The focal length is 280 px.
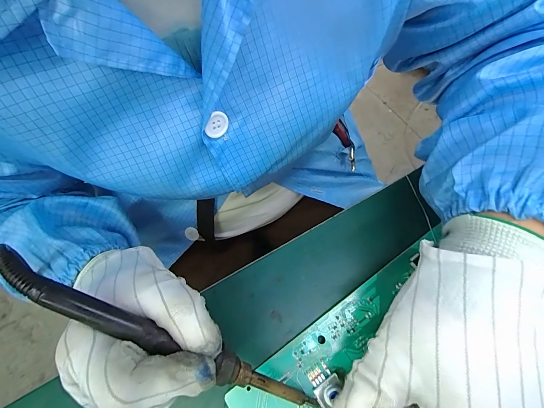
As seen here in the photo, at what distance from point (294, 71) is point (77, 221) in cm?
23.2

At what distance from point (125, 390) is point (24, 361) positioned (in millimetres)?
1118

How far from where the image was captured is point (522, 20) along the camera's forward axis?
192 millimetres

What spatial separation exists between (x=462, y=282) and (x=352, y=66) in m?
0.151

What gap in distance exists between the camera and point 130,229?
27.7cm

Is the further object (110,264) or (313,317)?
(313,317)

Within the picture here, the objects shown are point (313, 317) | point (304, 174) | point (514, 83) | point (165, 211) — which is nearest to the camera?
point (514, 83)

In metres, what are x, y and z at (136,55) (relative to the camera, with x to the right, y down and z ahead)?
(-0.078, -0.085, 0.155)

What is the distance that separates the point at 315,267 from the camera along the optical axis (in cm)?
25.2

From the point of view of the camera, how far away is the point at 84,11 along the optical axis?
0.429ft

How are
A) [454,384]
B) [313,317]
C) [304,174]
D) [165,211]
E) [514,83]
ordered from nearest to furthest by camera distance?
[454,384] < [514,83] < [313,317] < [165,211] < [304,174]

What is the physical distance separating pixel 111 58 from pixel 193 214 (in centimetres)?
22.8

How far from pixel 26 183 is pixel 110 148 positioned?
108 millimetres

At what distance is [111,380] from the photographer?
13.2 centimetres

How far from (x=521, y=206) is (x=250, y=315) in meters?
0.186

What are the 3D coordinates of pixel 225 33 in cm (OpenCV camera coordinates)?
(-2.7, -9.6, 15.3)

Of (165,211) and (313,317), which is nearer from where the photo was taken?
(313,317)

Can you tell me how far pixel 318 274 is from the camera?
0.249 meters

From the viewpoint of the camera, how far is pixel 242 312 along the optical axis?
232mm

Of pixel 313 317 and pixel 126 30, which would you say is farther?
pixel 313 317

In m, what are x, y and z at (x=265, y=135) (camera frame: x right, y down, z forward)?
(-0.006, -0.054, 0.221)

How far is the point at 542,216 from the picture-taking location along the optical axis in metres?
0.145

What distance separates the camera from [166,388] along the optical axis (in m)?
0.143
